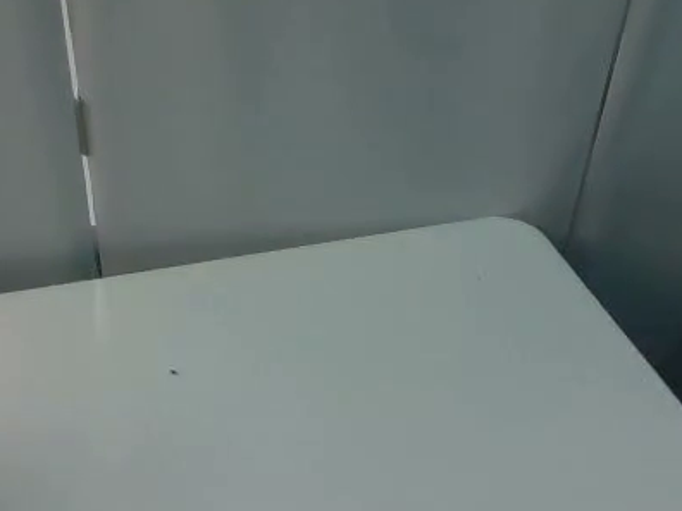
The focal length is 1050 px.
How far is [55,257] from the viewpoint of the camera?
79.6 centimetres

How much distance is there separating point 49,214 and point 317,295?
0.205 meters

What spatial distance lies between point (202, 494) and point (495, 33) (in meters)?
0.394

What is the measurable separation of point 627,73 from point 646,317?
27.9cm

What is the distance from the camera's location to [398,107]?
797mm

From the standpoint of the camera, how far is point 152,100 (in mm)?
737

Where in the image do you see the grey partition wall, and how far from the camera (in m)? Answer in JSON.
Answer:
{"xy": [341, 50], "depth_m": 0.754}

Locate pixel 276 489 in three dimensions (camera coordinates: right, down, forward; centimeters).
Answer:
(-3.9, 14.3, 63.1)

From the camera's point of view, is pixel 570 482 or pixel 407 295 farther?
pixel 407 295

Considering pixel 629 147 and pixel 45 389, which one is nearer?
pixel 45 389

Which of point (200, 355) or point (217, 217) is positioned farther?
point (217, 217)

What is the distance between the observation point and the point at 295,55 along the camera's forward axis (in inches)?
29.39

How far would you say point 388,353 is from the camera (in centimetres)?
73.4

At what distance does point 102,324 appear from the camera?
2.449ft

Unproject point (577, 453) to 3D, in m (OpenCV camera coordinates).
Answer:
(0.150, 0.126, 0.663)

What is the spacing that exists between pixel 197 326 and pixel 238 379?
0.212 ft

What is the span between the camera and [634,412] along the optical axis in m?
0.697

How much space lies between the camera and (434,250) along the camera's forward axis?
2.748 ft
